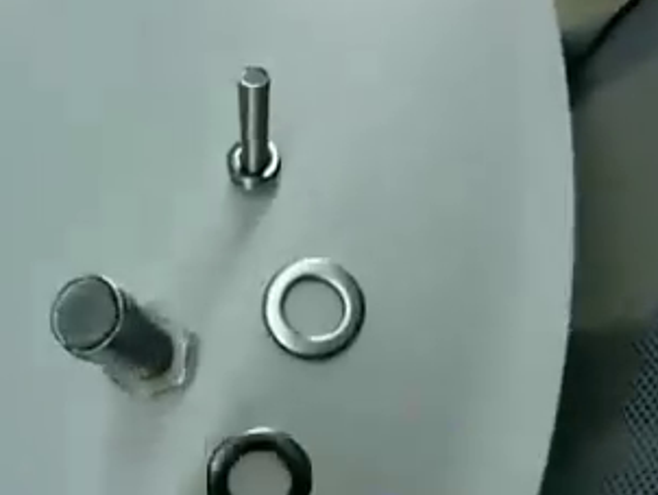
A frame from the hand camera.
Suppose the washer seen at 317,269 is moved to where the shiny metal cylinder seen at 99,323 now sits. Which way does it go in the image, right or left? left
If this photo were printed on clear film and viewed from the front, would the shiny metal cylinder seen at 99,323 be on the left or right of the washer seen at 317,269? left
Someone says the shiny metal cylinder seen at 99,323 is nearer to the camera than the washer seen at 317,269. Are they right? yes
